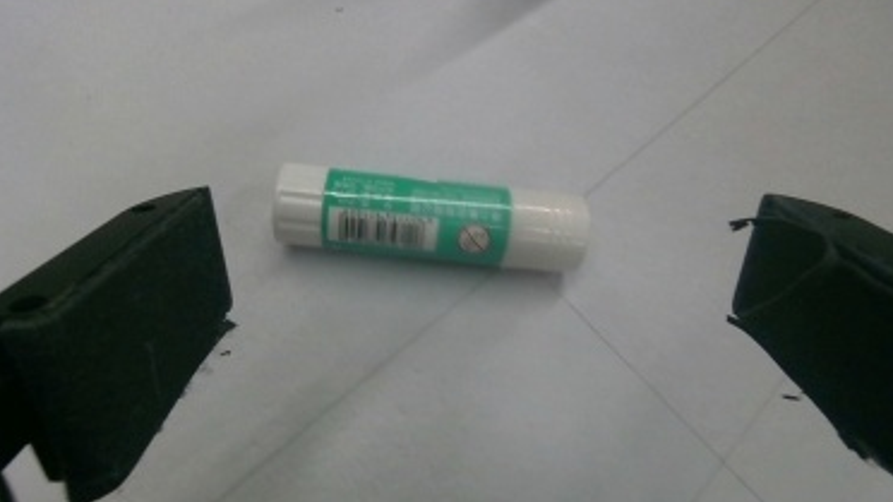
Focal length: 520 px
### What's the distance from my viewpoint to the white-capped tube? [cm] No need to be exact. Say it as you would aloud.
fifteen centimetres

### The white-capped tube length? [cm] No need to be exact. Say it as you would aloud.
nine centimetres

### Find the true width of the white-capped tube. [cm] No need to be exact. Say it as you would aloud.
two centimetres

